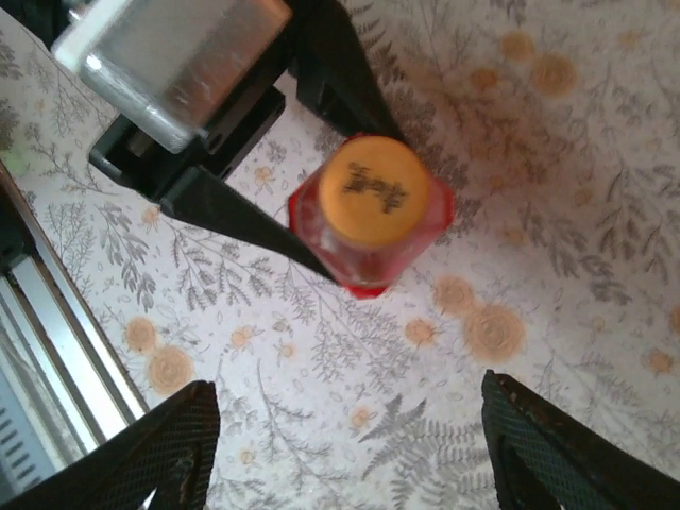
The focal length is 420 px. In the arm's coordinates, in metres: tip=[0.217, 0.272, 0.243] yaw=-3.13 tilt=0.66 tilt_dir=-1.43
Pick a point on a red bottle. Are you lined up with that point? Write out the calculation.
Red bottle: at (369, 211)
Going straight down, the gripper lands at: (379, 352)
Offset right in the picture ≈ 0.006 m, ignoring height (the point only appears left of the landing spot because of the viewpoint)
Offset up in the picture ≈ 0.045 m
Picture right, in the arm's axes = (cos(yaw), sin(yaw)) = (cos(-3.13), sin(-3.13)) = (-1.000, -0.012)
Picture up, in the arm's axes = (-sin(yaw), cos(yaw)) = (0.012, -1.000)
Move = offset right * picture right + offset up * picture up = 0.006 * (-1.000, -0.012) + 0.045 * (0.012, -1.000) = (-0.005, -0.045) m
Target = tip + move = (0.217, 0.272) + (-0.005, -0.045) = (0.212, 0.227) m
Length of the move = sqrt((-0.005)^2 + (-0.045)^2) = 0.045 m
Lined up (within 0.02 m)? 0.045 >= 0.02, so no
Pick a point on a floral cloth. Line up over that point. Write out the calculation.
Floral cloth: at (542, 105)
Going straight down, the gripper lands at: (379, 352)
Offset right in the picture ≈ 0.141 m
Offset up in the picture ≈ 0.197 m
Picture right, in the arm's axes = (cos(yaw), sin(yaw)) = (cos(-3.13), sin(-3.13)) = (-1.000, -0.012)
Picture up, in the arm's axes = (-sin(yaw), cos(yaw)) = (0.012, -1.000)
Move = offset right * picture right + offset up * picture up = 0.141 * (-1.000, -0.012) + 0.197 * (0.012, -1.000) = (-0.139, -0.199) m
Target = tip + move = (0.217, 0.272) + (-0.139, -0.199) = (0.078, 0.073) m
Length of the move = sqrt((-0.139)^2 + (-0.199)^2) = 0.243 m
Lined up before moving (within 0.02 m)? 0.243 >= 0.02, so no
